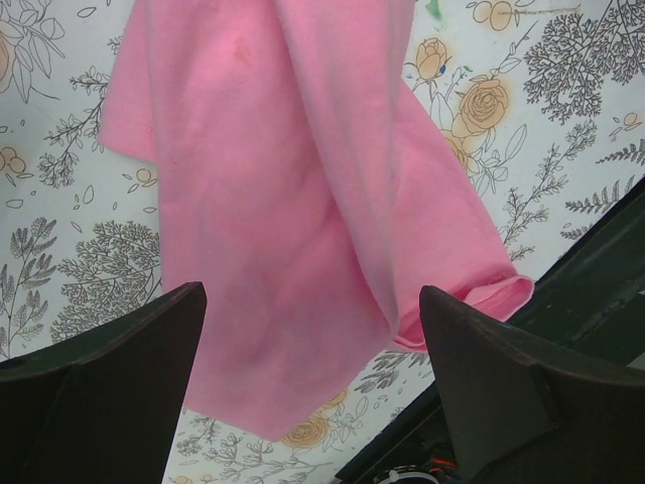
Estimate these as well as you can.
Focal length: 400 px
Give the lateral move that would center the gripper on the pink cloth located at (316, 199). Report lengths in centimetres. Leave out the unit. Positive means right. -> 0.2
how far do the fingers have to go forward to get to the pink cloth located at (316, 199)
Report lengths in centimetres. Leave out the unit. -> 6.6
